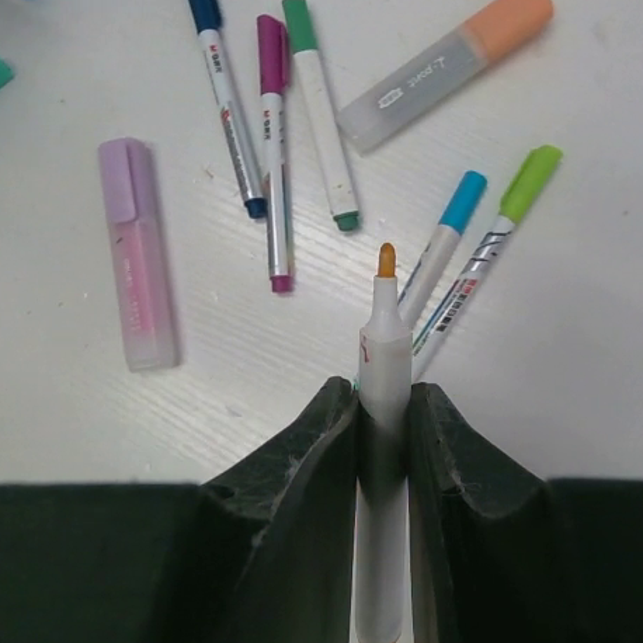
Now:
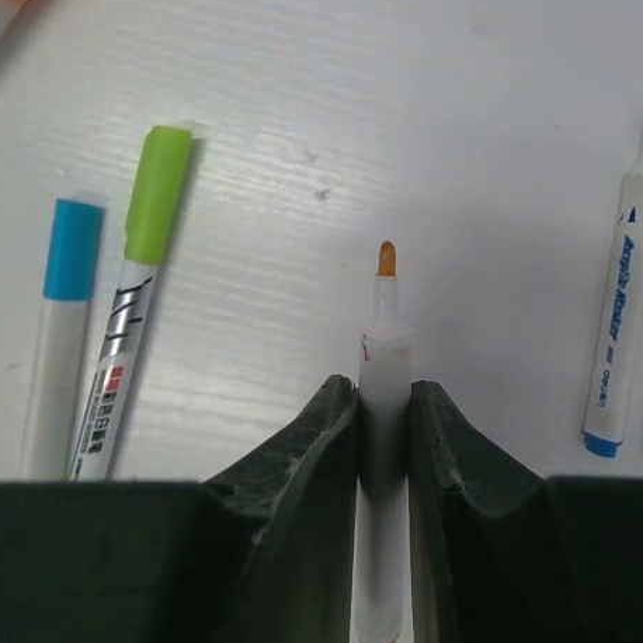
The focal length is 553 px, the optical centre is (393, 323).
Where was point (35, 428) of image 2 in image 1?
[405, 303]
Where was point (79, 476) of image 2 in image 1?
[421, 343]
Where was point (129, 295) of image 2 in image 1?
[496, 235]
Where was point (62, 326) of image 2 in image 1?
[445, 244]
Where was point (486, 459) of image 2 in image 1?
on the gripper
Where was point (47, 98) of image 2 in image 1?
[475, 114]
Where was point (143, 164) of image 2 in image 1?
[528, 162]
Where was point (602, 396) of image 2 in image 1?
out of view
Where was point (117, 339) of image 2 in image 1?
[479, 259]
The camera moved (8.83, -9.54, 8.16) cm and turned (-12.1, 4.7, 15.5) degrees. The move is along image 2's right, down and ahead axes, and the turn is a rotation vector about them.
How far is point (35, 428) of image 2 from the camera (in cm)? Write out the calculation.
Same point in image 1: (405, 303)
Lens distortion: small
With the camera's turn undone = (405, 303) rotated by (12.1, -4.7, -15.5) degrees = (338, 188)
Shift in x = 338 - 35 = 303 px
Pixels from centre = 338 - 393 = -55 px
Depth = (focal length * move right - pixels from centre * move ahead) / shift = (553 * 8.83 - (-55) * 8.16) / 303 = (4882.99 - (-448.8)) / 303 = 5331.79 / 303 = 17.6 cm
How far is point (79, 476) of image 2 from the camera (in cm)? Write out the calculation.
Same point in image 1: (421, 343)
Lens distortion: small
With the camera's turn undone = (421, 343) rotated by (12.1, -4.7, -15.5) degrees = (365, 224)
Shift in x = 365 - 79 = 286 px
Pixels from centre = 365 - 393 = -28 px
Depth = (focal length * move right - pixels from centre * move ahead) / shift = (553 * 8.83 - (-28) * 8.16) / 286 = (4882.99 - (-228.48)) / 286 = 5111.47 / 286 = 17.9 cm
